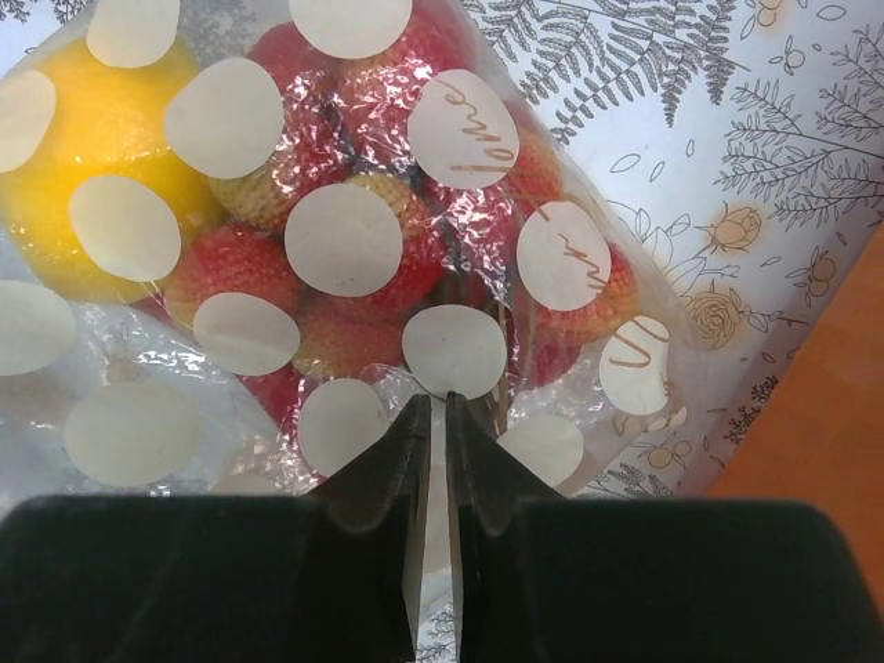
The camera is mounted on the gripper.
(1) What is the current distance between the fingertips and the yellow lemon at pixel 105,130? (in m) Use a full sentence.
Solution: Measured from the fingertips, the yellow lemon at pixel 105,130 is 0.110 m away.
